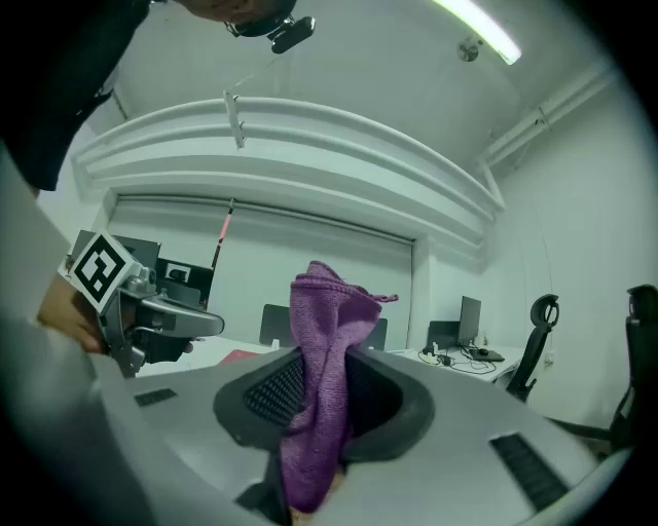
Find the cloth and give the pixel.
<320, 379>
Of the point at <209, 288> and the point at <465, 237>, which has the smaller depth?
The point at <209, 288>
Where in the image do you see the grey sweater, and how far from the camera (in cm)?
No grey sweater in view, so I can't say.
